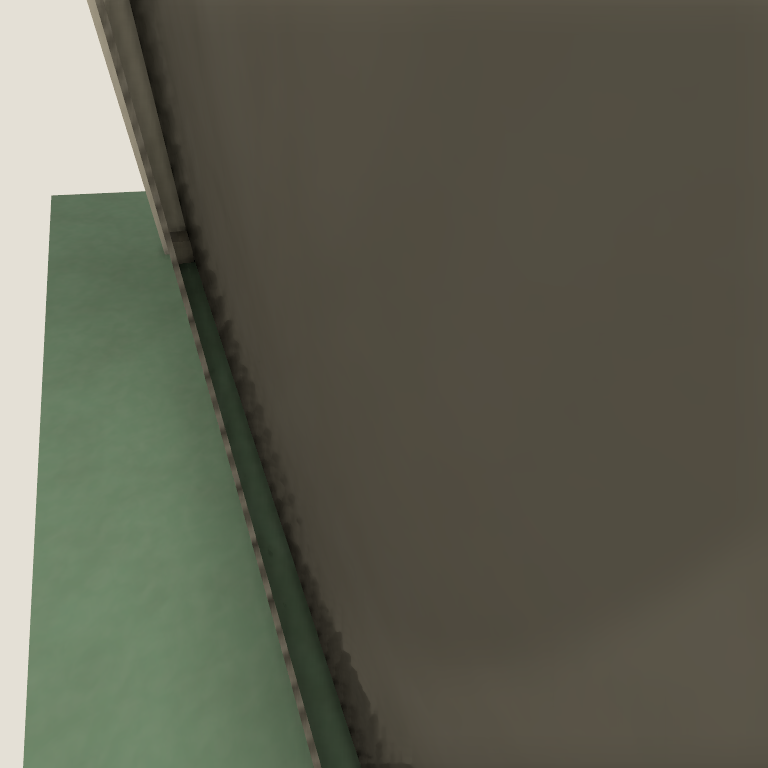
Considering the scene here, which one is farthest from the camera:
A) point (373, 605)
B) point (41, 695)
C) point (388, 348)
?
point (41, 695)

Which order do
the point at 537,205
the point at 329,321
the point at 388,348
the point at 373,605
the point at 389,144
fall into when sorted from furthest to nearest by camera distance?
1. the point at 373,605
2. the point at 329,321
3. the point at 388,348
4. the point at 389,144
5. the point at 537,205

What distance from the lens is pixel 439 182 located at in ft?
0.399

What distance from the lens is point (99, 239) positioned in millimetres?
2011

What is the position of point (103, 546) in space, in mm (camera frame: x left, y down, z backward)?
(796, 461, -1085)

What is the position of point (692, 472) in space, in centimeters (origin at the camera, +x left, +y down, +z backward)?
(-6.1, 1.8, -7.6)

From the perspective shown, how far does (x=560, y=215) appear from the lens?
87mm

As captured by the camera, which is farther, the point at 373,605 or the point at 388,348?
the point at 373,605

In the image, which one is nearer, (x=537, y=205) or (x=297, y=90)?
(x=537, y=205)

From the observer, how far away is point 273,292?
0.397 meters

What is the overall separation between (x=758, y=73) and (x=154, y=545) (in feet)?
4.501

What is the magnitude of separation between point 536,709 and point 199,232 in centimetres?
131.3

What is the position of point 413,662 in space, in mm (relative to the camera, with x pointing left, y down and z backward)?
(-22, 207, -284)

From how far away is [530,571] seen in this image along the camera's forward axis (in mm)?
131

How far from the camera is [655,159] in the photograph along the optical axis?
0.224 ft

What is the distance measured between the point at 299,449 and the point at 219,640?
81.1 cm

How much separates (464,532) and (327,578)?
1.606 feet

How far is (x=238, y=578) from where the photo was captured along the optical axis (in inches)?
42.66

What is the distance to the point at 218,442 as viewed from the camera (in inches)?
53.14

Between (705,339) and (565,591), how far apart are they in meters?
0.087

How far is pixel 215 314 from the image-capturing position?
1.523 meters

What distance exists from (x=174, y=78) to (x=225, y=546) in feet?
3.716

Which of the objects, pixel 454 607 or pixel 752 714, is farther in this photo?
pixel 454 607
